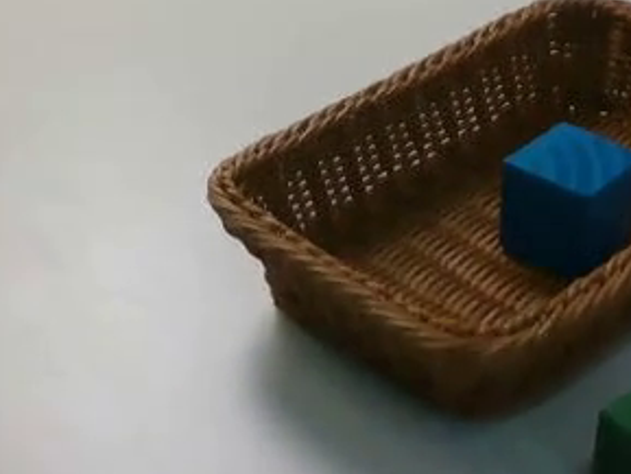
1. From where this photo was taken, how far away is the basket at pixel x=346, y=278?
approximately 22.2 in
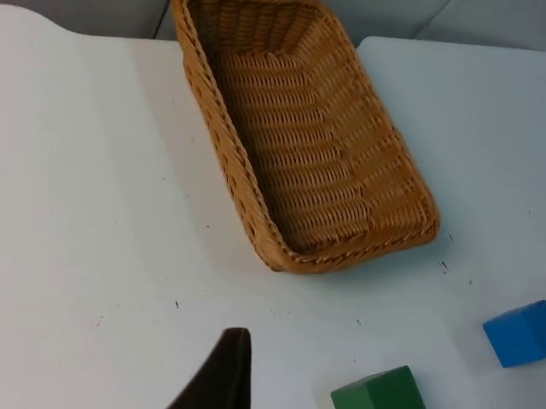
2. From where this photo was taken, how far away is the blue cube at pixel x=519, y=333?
approximately 20.9 in
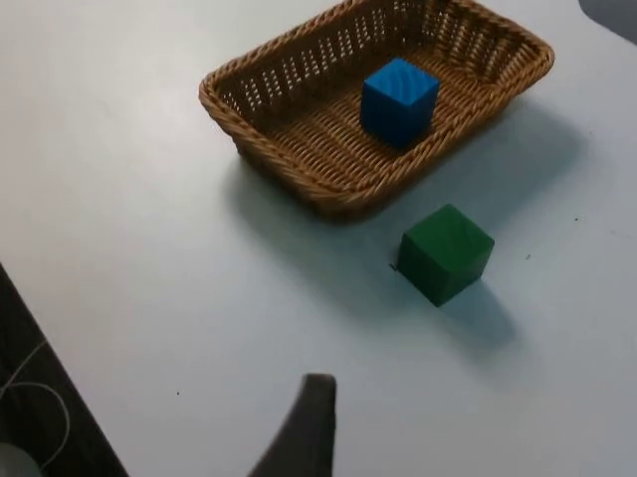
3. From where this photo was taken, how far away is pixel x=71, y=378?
approximately 17.1 in
